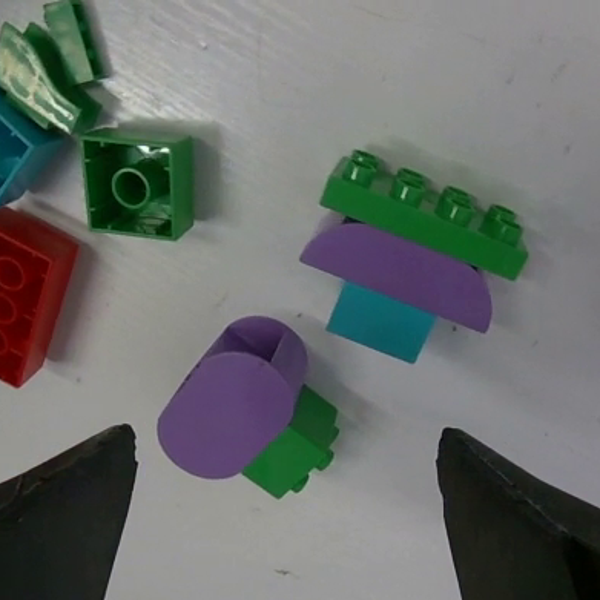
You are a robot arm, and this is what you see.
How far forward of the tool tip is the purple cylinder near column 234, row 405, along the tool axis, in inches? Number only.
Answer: 1.9
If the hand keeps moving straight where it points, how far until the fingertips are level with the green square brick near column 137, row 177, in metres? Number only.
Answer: 0.097
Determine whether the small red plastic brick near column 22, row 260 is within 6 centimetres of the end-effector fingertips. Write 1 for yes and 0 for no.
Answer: 0
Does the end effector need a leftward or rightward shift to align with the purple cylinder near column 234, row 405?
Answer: left
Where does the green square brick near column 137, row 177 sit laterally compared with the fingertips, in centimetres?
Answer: 5.2 to the left
